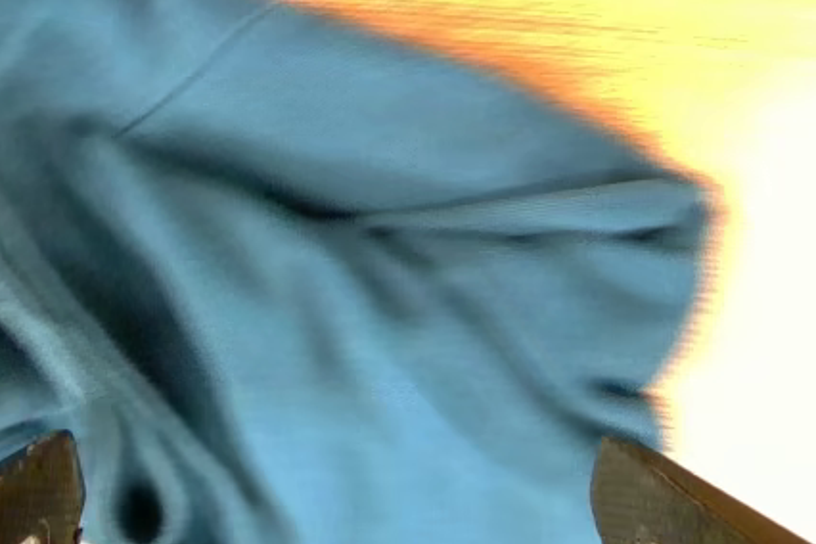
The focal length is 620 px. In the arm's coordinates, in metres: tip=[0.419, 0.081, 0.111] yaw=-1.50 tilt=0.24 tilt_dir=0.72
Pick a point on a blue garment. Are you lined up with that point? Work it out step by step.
Blue garment: pixel (154, 219)
Spot straight below the gripper: (402, 264)
Error right in the image: about -0.080 m
Error up in the image: about 0.014 m
Image right, in the arm's axes = (cos(yaw), sin(yaw)) = (cos(-1.50), sin(-1.50)) = (0.071, -0.997)
Image up, in the arm's axes = (-sin(yaw), cos(yaw)) = (0.997, 0.071)
Move = error right * image right + error up * image up = -0.080 * (0.071, -0.997) + 0.014 * (0.997, 0.071) = (0.008, 0.081) m
Goal = tip + move = (0.419, 0.081) + (0.008, 0.081) = (0.427, 0.162) m
Distance to move = sqrt(0.008^2 + 0.081^2) = 0.081 m
Lined up (within 0.02 m)? 0.081 >= 0.02, so no
